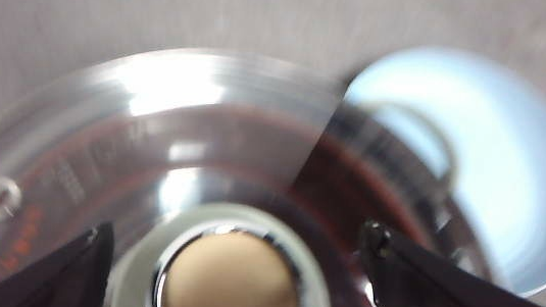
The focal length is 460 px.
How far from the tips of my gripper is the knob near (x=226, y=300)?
0.018 m
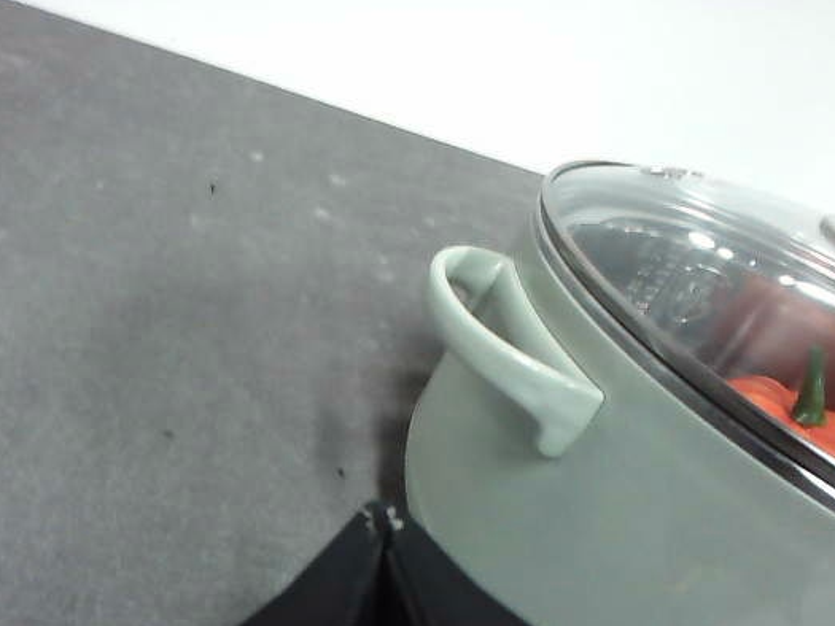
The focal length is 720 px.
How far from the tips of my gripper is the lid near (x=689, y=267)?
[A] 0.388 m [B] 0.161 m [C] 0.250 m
[C] 0.250 m
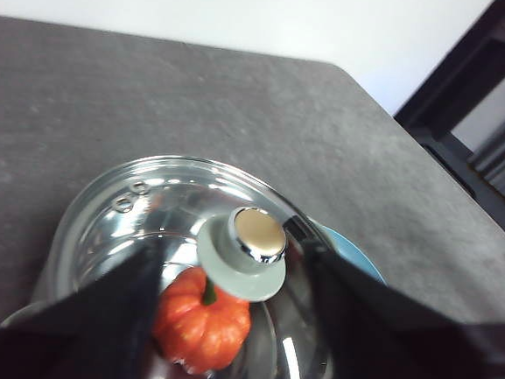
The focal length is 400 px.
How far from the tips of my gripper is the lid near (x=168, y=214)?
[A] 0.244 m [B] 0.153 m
[A] 0.244 m
